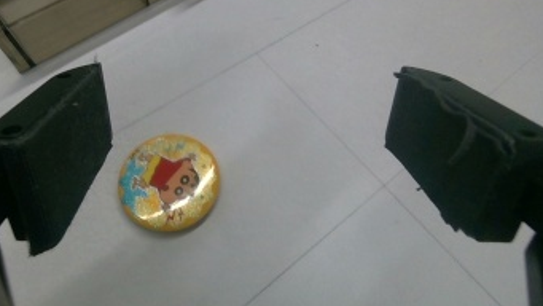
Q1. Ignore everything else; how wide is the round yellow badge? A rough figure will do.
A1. around 42 mm

